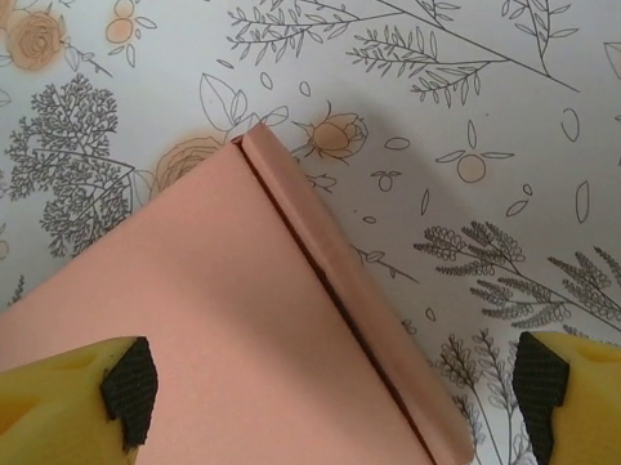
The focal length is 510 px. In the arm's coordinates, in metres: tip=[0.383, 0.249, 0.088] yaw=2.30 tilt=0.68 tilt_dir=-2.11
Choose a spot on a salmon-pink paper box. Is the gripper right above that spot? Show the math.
Salmon-pink paper box: pixel (293, 374)
Where the gripper would land: (364, 338)
Gap right in the picture ≈ -0.019 m
Gap up in the picture ≈ -0.009 m
Picture right, in the arm's axes = (cos(yaw), sin(yaw)) = (cos(2.30), sin(2.30)) = (-0.666, 0.746)
Picture up, in the arm's axes = (-sin(yaw), cos(yaw)) = (-0.746, -0.666)
Move = gap right × picture right + gap up × picture up = -0.019 × (-0.666, 0.746) + (-0.009) × (-0.746, -0.666) = (0.019, -0.008) m
Target = tip + move = (0.383, 0.249) + (0.019, -0.008) = (0.402, 0.241) m
Length of the move = √(0.019² + (-0.008)²) = 0.021 m
Lined up (within 0.02 m)? 0.021 ≥ 0.02, so no
